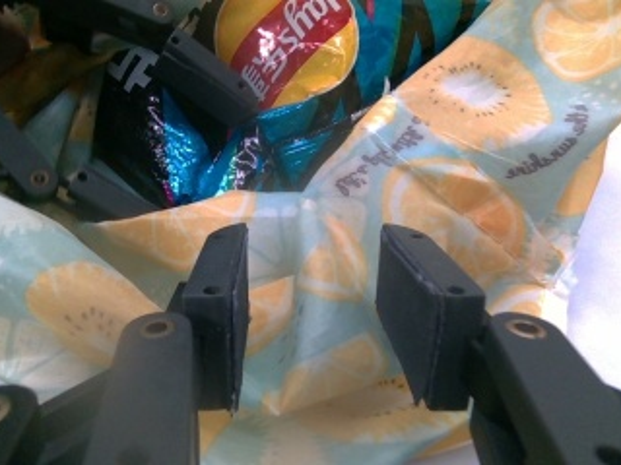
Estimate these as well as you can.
Which has the larger distance to the camera, point (359, 37) or point (228, 392)?
a. point (228, 392) b. point (359, 37)
b
Which of point (206, 287) or point (282, 390) is the shorter distance from the camera?
a. point (282, 390) b. point (206, 287)
b
Tell me the distance from the viewpoint to point (284, 283).
a. 113 millimeters b. 515 millimeters c. 241 millimeters
a
i need the depth for point (486, 152)
a. 67 millimeters b. 34 millimeters c. 132 millimeters
c
Measure the straight-line distance from point (282, 390) to point (228, 392).
a. 65 millimeters b. 36 millimeters
b
i need the depth for point (361, 281)
a. 110 millimeters b. 69 millimeters c. 43 millimeters
a
Length of the straight line joining point (284, 283) and point (486, 152)?
a. 38 millimeters b. 74 millimeters
b
